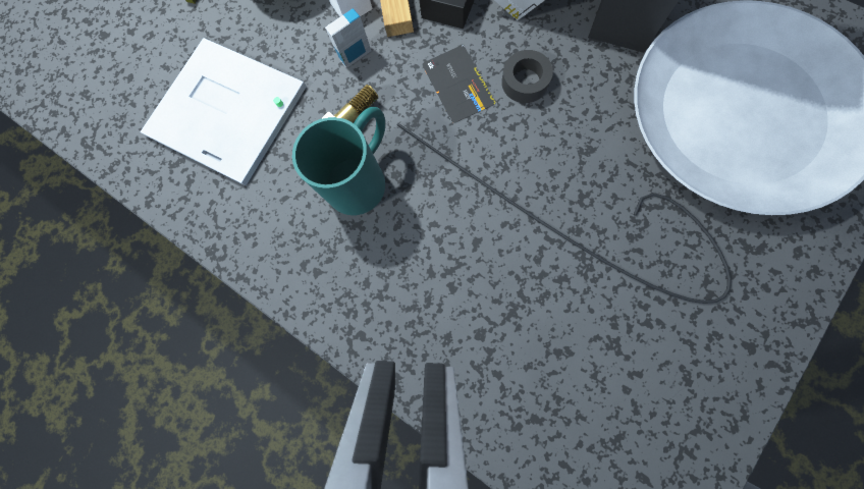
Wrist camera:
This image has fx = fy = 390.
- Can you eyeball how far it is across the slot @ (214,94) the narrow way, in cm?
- 3.0 cm
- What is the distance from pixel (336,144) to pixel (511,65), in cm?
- 20.9 cm
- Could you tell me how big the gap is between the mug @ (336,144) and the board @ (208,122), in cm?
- 8.0 cm
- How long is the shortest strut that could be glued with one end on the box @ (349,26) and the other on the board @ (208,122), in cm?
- 5.1 cm
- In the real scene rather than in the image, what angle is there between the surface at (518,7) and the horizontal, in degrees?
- 90 deg
